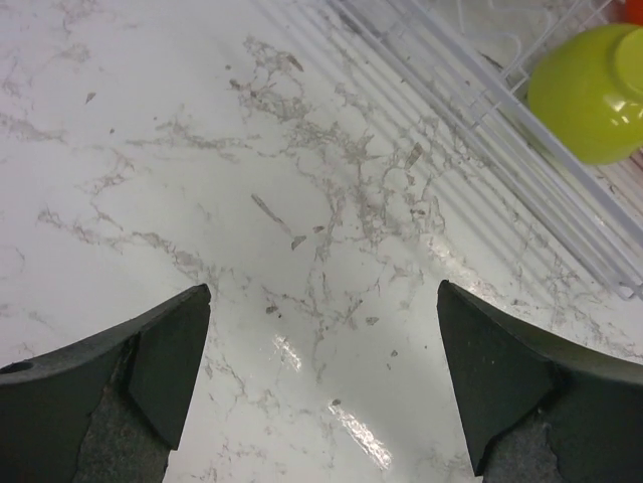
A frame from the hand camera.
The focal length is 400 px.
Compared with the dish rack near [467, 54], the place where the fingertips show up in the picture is lower.
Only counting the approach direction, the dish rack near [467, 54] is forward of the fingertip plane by 28cm.
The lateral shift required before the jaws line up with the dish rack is 13cm to the right.
